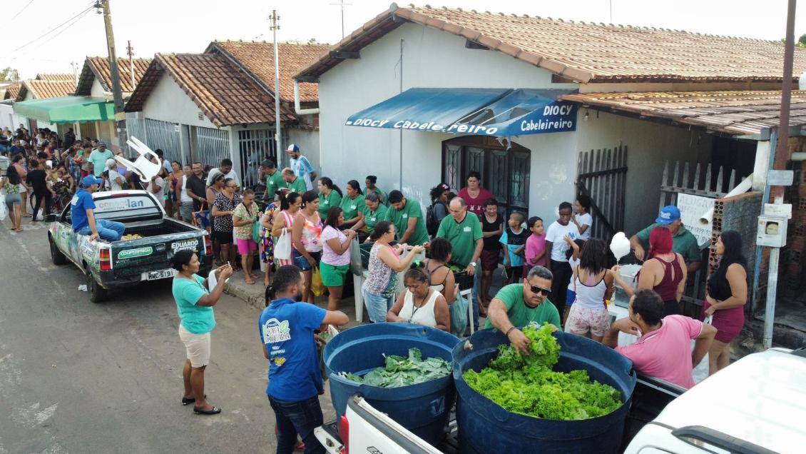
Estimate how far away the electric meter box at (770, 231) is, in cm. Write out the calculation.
Opposite edges: (772, 216), (772, 247)
Actual size ≈ 29.4 cm
Size in the image = 247 - 216 = 31 px
Focal length ≈ 600 px
Depth = focal length * actual size / size in the image = 600 * 29.4 / 31 = 569.0 cm
